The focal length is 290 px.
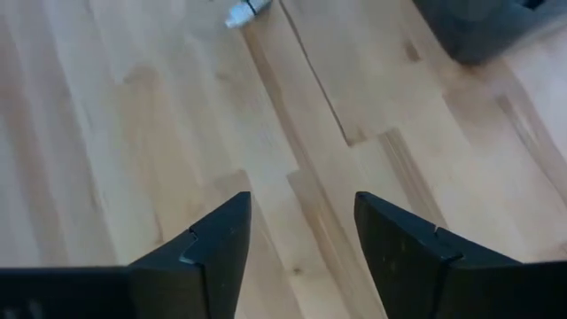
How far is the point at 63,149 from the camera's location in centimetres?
27.1

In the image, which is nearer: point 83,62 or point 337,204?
point 337,204

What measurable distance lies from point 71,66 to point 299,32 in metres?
0.227

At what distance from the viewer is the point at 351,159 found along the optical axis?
0.238 m

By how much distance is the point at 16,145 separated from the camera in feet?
0.910

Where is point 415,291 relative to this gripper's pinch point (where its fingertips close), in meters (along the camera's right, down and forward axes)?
(0.023, 0.016, -0.036)

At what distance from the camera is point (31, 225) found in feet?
0.864

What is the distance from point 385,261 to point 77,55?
0.334 m

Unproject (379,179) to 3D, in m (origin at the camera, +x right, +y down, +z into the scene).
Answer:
(0.079, 0.018, 0.233)

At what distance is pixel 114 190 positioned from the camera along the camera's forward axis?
25.9 centimetres

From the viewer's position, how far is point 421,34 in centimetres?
24.6

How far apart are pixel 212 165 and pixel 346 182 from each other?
0.115 metres

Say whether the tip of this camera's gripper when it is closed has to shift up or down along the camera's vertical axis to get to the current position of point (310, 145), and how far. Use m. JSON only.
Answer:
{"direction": "up", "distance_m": 0.029}

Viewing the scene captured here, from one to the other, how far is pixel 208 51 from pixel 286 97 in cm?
8.7

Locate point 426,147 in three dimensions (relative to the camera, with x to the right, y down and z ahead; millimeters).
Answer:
(117, -8, 232)

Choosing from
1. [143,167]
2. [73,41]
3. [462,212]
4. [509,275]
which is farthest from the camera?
[73,41]

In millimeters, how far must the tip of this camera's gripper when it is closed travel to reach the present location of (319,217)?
130

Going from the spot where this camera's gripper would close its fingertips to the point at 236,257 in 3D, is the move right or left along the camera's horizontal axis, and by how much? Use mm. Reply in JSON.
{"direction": "left", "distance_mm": 23}

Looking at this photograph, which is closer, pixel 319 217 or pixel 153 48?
pixel 319 217

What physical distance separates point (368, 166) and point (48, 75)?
1.051 ft

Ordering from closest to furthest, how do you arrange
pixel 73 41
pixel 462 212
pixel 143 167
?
pixel 462 212
pixel 143 167
pixel 73 41

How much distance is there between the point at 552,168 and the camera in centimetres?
21.8

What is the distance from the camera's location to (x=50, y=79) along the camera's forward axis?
28.4cm

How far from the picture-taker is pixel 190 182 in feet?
0.825

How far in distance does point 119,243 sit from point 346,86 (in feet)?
0.789

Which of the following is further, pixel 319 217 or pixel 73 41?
pixel 73 41

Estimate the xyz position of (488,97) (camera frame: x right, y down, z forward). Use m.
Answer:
(0.167, -0.048, 0.232)
